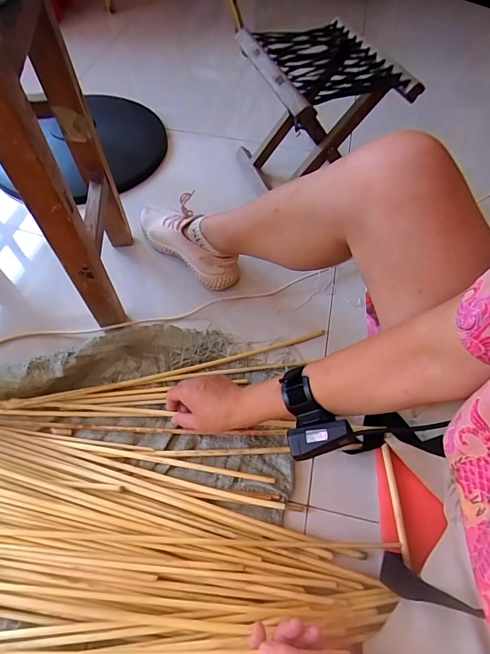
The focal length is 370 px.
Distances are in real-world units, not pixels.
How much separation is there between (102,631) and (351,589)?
0.926 feet

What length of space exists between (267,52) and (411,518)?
78.6 centimetres

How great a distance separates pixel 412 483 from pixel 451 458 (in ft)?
0.674

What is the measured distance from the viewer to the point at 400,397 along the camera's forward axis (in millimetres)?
364

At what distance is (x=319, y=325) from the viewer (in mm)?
667

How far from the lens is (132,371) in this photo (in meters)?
0.580

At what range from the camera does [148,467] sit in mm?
515

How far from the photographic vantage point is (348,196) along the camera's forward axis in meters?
0.358

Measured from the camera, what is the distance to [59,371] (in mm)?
531

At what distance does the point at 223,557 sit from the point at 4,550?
25.0cm

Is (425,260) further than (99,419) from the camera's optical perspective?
No

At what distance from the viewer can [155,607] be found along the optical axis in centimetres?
40.5

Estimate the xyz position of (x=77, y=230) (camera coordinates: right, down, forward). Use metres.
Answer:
(-0.201, -0.115, 0.443)

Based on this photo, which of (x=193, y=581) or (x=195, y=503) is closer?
(x=193, y=581)

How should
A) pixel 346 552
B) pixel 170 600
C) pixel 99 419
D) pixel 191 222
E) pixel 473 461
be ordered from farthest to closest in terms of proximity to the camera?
pixel 191 222, pixel 99 419, pixel 346 552, pixel 170 600, pixel 473 461

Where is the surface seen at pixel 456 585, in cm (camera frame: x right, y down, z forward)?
(20.9, 25.7, 36.6)

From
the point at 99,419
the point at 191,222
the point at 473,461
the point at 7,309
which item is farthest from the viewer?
the point at 7,309

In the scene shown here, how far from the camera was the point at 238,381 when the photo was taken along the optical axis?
59.4 centimetres

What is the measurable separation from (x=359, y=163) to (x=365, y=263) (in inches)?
3.94

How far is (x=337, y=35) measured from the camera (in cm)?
72.2

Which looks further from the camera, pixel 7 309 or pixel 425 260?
pixel 7 309

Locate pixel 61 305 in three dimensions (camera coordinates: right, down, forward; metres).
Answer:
(-0.461, -0.054, 0.925)

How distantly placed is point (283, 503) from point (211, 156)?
792 mm
